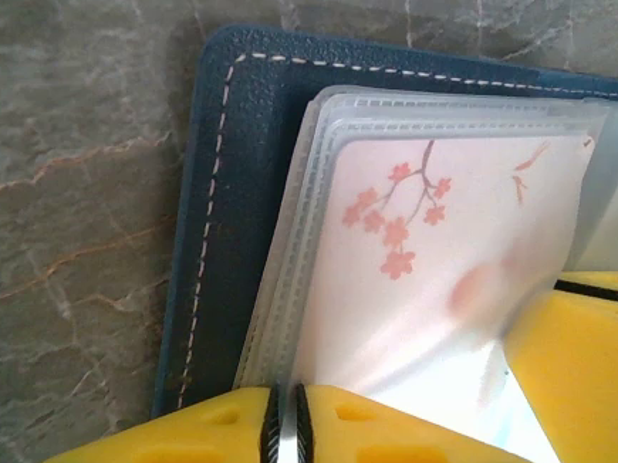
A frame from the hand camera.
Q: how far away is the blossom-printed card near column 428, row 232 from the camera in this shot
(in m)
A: 0.089 metres
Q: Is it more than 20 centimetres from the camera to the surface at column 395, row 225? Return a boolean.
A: False
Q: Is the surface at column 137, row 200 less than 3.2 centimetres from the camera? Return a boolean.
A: False
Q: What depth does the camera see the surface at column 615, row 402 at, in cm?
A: 9.0 centimetres
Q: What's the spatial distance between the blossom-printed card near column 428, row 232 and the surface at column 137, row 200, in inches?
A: 1.8 inches
